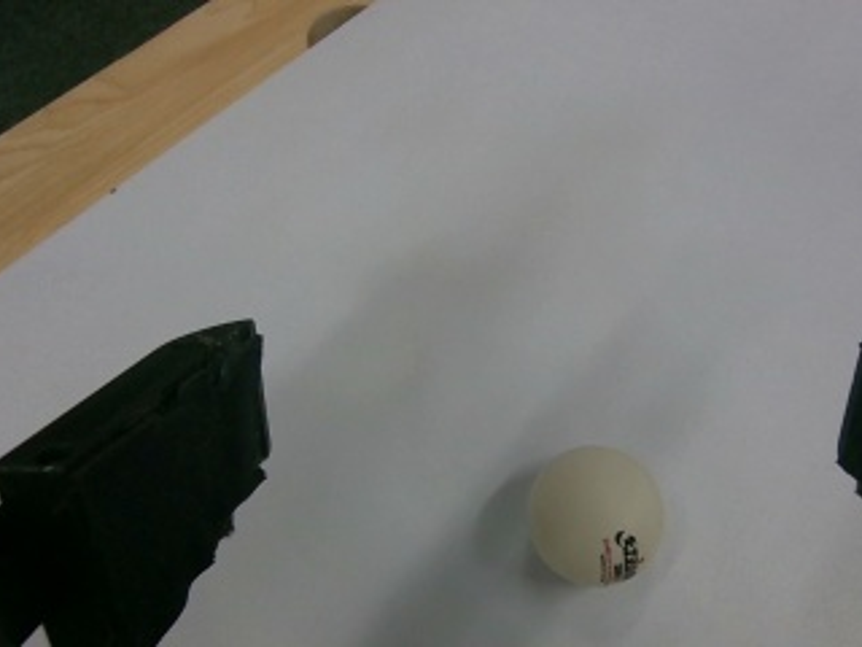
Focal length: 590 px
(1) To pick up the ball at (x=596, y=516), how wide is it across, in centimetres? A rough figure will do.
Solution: 4 cm
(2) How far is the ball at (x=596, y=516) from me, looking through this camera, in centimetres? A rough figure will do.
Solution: 16 cm
